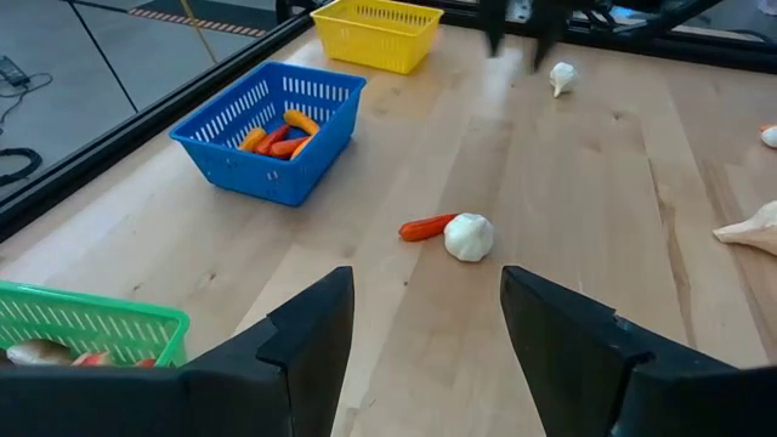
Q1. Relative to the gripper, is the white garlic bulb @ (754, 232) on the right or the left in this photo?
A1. Right

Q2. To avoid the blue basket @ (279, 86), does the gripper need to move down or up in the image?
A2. Down

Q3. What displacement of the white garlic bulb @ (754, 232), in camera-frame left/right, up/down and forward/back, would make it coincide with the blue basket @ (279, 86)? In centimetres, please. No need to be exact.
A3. Left: 40 cm, up: 15 cm, forward: 10 cm

